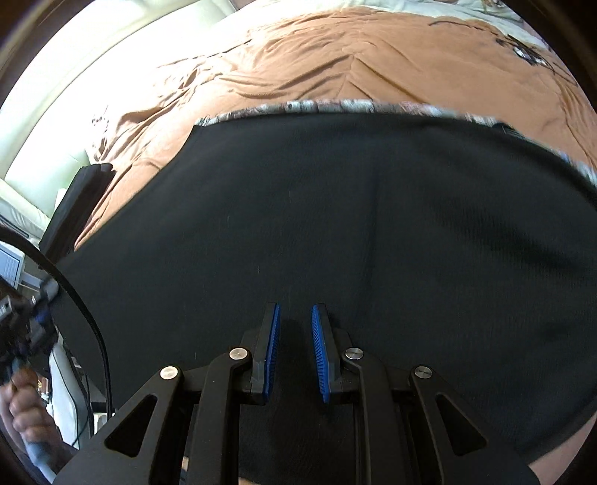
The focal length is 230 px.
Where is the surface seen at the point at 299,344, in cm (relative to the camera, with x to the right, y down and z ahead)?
(0.3, 5.1, 12.0)

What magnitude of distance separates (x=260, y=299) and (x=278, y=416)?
7.0 centimetres

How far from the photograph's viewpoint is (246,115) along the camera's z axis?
225 mm

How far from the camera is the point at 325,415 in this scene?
98 mm

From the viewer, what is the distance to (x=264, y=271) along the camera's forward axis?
142 millimetres

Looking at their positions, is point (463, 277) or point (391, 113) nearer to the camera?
point (463, 277)

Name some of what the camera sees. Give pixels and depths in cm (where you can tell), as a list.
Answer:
- brown blanket [373, 56]: 18.7 cm
- black cable [93, 328]

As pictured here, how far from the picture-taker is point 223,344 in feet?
0.418

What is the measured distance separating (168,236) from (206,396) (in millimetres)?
152

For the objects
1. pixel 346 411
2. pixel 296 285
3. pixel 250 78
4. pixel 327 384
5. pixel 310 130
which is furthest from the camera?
pixel 250 78

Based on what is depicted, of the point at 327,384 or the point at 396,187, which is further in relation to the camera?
the point at 396,187

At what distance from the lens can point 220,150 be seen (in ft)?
0.698

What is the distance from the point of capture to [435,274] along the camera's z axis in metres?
0.117

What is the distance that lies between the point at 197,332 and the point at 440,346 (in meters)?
0.144

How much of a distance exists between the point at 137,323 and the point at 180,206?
10.8 cm

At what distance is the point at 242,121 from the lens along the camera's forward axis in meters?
0.225

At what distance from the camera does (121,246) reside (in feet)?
0.619

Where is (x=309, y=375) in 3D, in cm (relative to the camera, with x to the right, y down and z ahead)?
(0.8, 6.5, 11.0)
